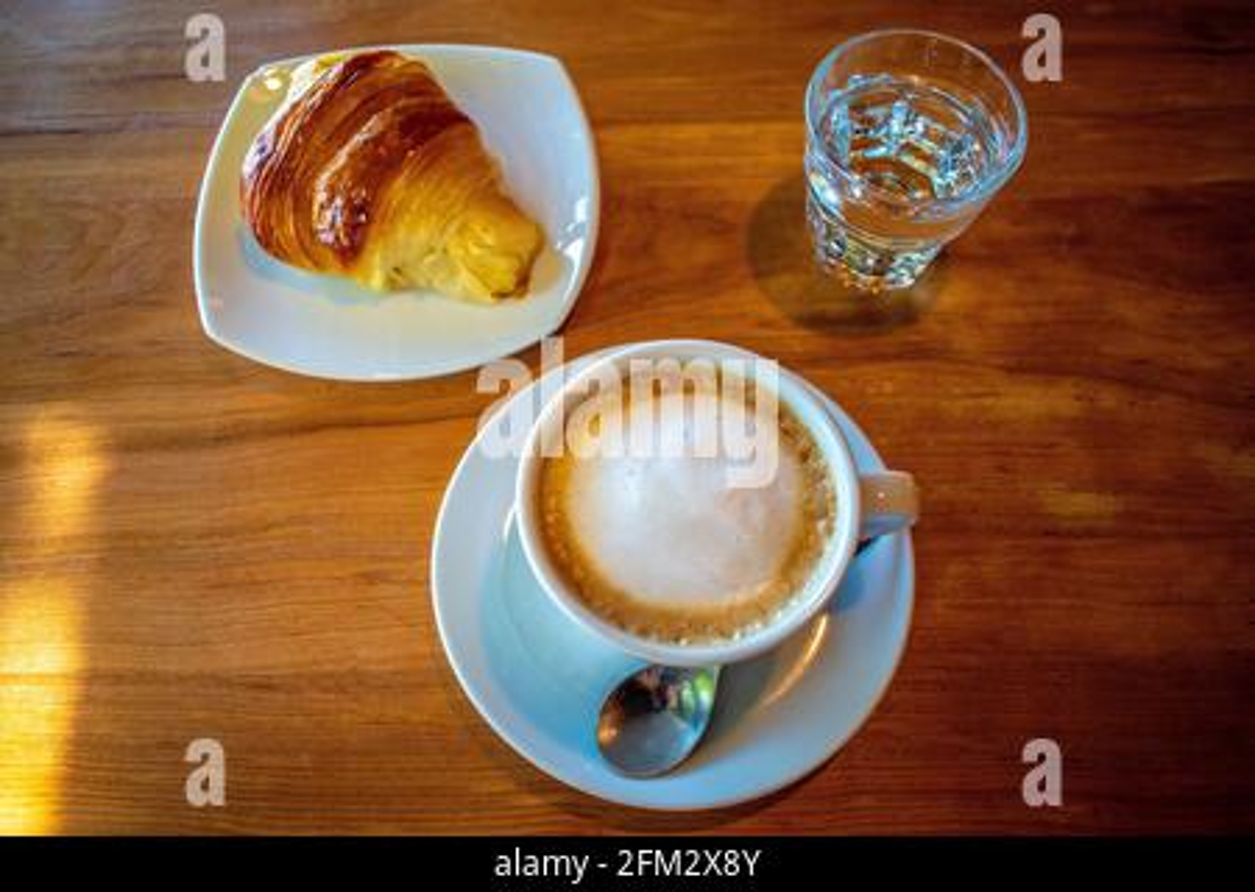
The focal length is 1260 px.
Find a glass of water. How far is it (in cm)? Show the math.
Pixel: (904, 151)
Endpoints: (846, 280), (955, 40)
Apparent size = sqrt((955 - 846)^2 + (280 - 40)^2) = 264 px
True size: about 9.4 cm
Distance from the camera = focal length * true size / apparent size = 1260 * 9.4 / 264 = 44.9 cm
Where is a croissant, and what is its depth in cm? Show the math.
Pixel: (383, 185)
Endpoints: (271, 118), (528, 268)
Apparent size = sqrt((528 - 271)^2 + (268 - 118)^2) = 298 px
True size: about 10.3 cm
Distance from the camera = focal length * true size / apparent size = 1260 * 10.3 / 298 = 43.6 cm
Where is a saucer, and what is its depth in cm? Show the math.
Pixel: (578, 667)
Endpoints: (433, 589), (874, 706)
Apparent size = sqrt((874 - 433)^2 + (706 - 589)^2) = 456 px
True size: about 13.8 cm
Distance from the camera = focal length * true size / apparent size = 1260 * 13.8 / 456 = 38.1 cm
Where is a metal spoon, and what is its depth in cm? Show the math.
Pixel: (659, 714)
Endpoints: (606, 759), (874, 539)
Apparent size = sqrt((874 - 606)^2 + (759 - 539)^2) = 347 px
True size: about 10.3 cm
Distance from the camera = focal length * true size / apparent size = 1260 * 10.3 / 347 = 37.4 cm
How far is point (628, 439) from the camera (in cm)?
35.9
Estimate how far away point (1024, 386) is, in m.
0.441
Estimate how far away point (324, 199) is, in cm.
43.2
